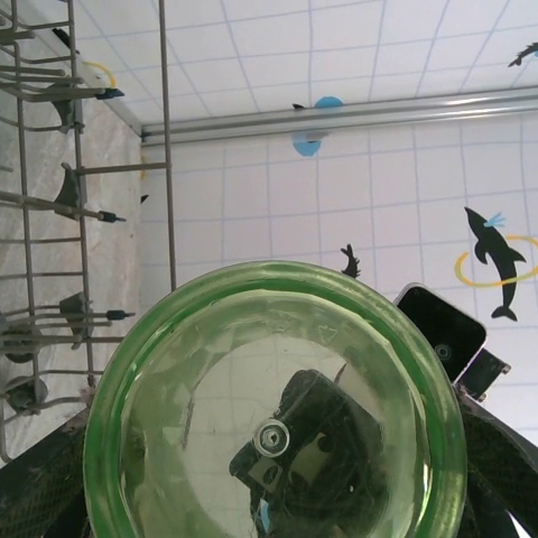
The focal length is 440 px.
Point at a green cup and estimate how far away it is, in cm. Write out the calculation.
Position in the image: (276, 402)
Opposite edges: (94, 399), (455, 399)
Size in pixels = 455 - 94 = 361 px
Real size ≈ 6.6 cm
Depth = focal length × real size / size in pixels = 440 × 6.6 / 361 = 8.0 cm
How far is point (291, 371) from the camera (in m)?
0.09
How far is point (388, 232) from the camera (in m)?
0.71
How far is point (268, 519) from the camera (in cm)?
8.0
